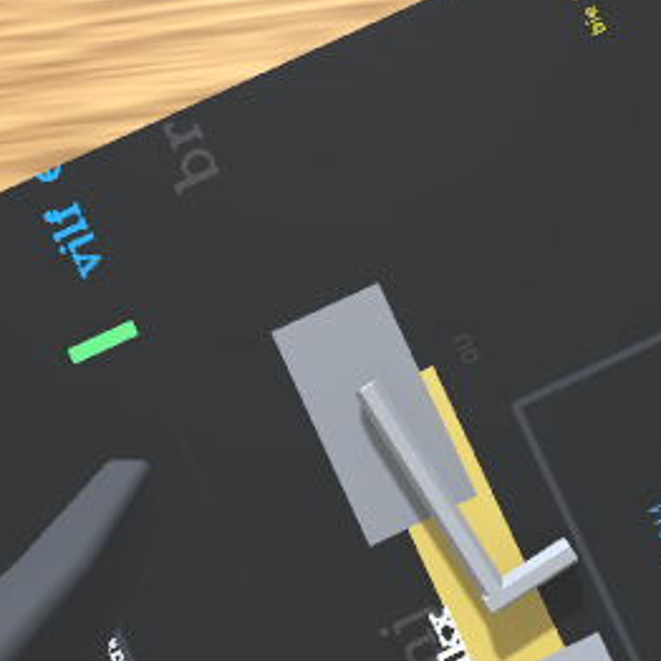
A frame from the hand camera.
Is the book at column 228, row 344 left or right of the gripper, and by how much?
left: 4.1 centimeters

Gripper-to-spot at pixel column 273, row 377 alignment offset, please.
left: 3.2 centimeters and up: 0.6 centimeters

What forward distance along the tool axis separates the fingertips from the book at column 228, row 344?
about 3.8 centimeters

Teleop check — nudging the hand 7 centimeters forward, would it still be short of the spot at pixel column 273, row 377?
no

